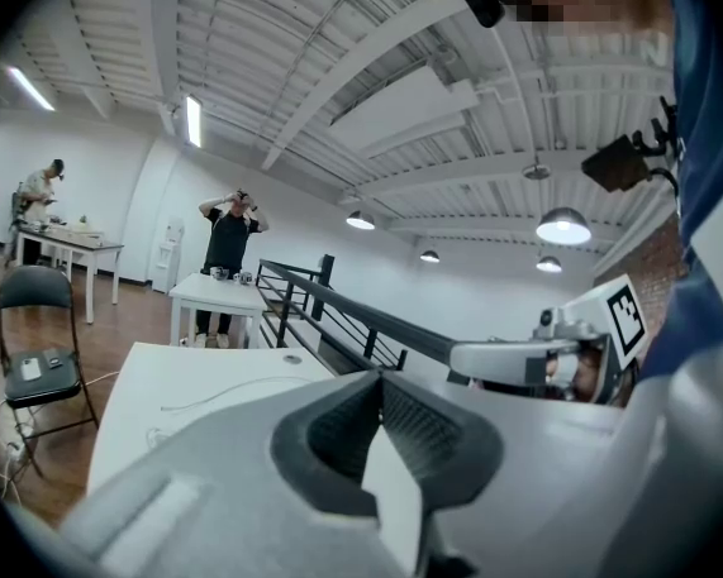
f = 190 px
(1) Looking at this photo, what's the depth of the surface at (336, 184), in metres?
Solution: 3.5
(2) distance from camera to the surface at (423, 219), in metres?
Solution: 4.1
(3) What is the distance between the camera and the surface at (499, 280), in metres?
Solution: 4.0
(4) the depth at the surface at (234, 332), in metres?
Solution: 1.7
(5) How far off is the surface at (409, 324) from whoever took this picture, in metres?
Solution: 0.6
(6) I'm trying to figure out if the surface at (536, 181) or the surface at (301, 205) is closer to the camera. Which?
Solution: surface at (536, 181)
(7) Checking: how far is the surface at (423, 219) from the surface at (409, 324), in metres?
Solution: 4.0
